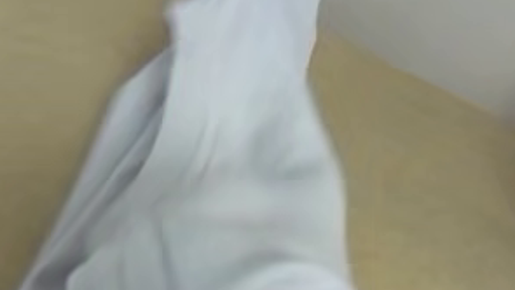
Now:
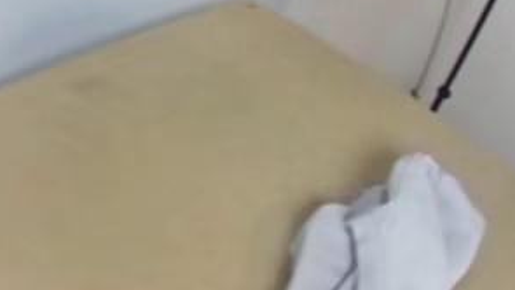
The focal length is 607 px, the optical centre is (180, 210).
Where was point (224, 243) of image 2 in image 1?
[16, 136]
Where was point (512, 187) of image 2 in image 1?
[367, 61]
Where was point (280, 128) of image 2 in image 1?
[86, 28]
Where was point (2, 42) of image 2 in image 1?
out of view
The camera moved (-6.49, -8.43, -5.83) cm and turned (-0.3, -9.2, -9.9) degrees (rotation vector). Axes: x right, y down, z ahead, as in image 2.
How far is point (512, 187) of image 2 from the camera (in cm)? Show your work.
Same point in image 1: (367, 61)
Lens distortion: too large to triangulate
Depth by eye ≈ 58.9 cm
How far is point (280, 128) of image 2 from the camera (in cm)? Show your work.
Same point in image 1: (86, 28)
Lens distortion: too large to triangulate
Depth by eye ≈ 55.3 cm
